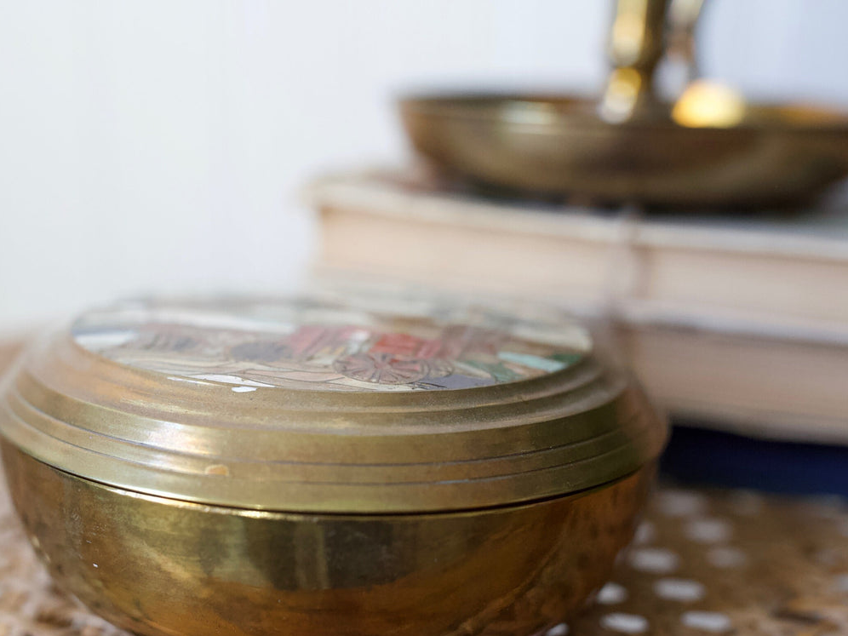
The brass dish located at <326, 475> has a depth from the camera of 245 millimeters.
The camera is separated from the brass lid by 257 millimeters.
